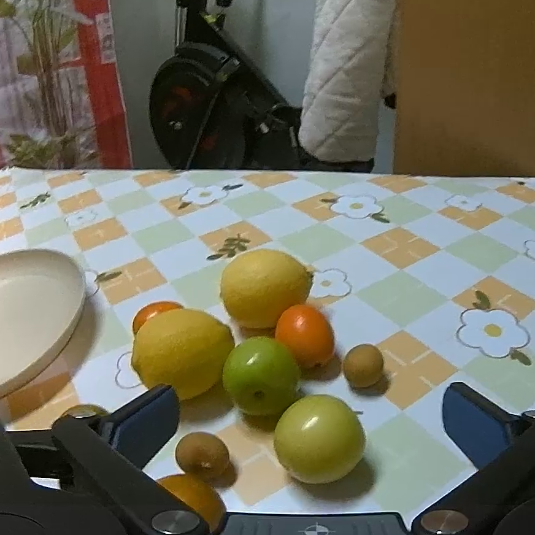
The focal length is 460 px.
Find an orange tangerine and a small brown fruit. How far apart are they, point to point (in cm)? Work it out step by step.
Orange tangerine: at (305, 336), depth ≈ 28.9 cm
Small brown fruit: at (362, 364), depth ≈ 28.1 cm
Offset in the image plane ≈ 3.9 cm
Depth offset = 28.9 − 28.1 = 0.8 cm
Straight-line distance = √(offset in the image plane² + depth offset²) = √(3.9² + 0.8²) = 4.0 cm
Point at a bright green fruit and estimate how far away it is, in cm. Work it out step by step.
Pixel: (261, 375)
Edges: (237, 407), (286, 348)
Size in the image = √((286 − 237)² + (407 − 348)²) = 77 px
Real size ≈ 4.6 cm
Depth = focal length × real size ÷ size in the image = 460 × 4.6 ÷ 77 = 27.5 cm
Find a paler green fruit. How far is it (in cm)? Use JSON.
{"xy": [318, 437], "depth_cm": 21.7}
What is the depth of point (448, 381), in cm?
29.1
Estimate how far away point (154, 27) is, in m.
1.452
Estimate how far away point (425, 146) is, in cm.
67.9
